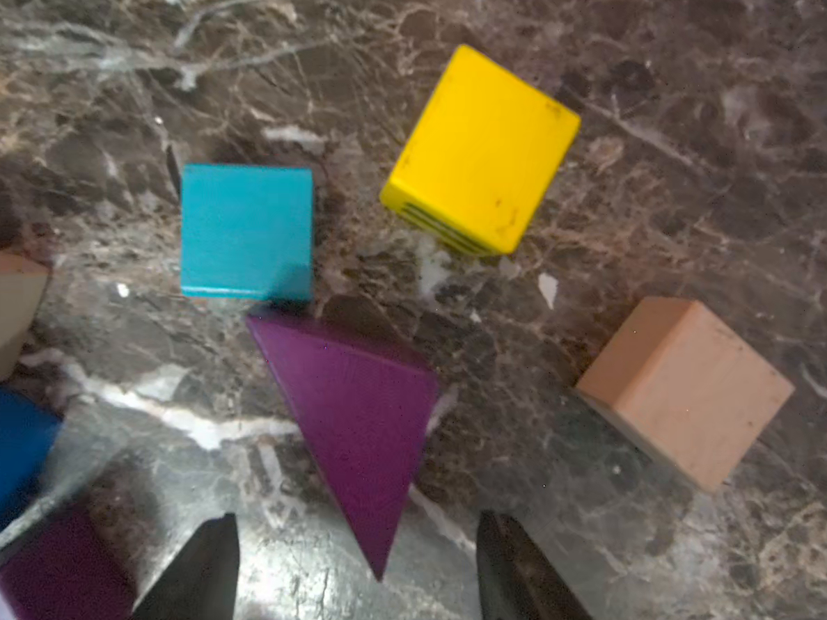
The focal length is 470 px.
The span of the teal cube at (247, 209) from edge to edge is 3 centimeters.
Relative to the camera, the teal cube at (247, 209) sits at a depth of 11 centimeters.
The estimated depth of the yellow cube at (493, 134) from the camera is 9 centimeters.
